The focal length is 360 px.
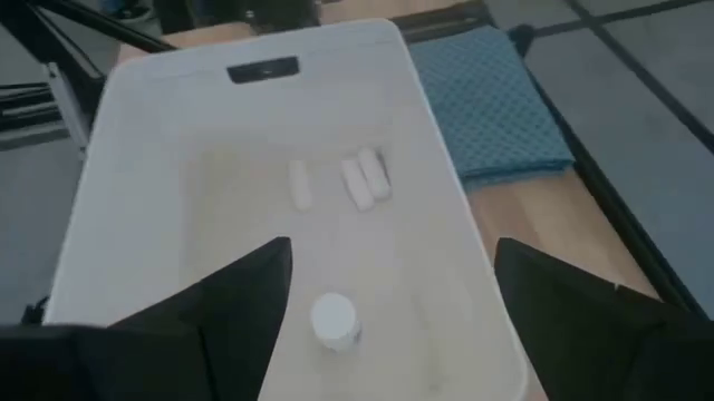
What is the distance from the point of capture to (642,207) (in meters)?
1.477

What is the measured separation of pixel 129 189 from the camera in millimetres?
350

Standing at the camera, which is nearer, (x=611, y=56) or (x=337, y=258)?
(x=337, y=258)

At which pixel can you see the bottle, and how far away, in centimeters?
(333, 318), 34.2 centimeters

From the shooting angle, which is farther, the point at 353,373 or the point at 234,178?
the point at 234,178

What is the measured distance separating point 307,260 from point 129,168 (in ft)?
0.743

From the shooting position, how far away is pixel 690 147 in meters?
1.618

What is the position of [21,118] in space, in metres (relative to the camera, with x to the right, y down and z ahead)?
(-0.565, -0.135, 0.606)

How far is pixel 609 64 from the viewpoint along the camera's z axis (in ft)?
6.330

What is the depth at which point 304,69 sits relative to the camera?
1.361ft

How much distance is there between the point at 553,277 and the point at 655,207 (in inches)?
72.34

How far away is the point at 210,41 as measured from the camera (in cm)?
73.0

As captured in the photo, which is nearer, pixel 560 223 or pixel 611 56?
pixel 560 223

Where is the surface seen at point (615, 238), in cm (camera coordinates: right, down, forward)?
(34.6, 5.4, 47.7)

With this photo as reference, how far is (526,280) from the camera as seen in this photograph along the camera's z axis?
88 mm

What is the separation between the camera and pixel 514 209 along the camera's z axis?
507 millimetres

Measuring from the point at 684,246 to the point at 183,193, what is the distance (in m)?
1.758

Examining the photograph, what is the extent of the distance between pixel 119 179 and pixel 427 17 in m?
0.624
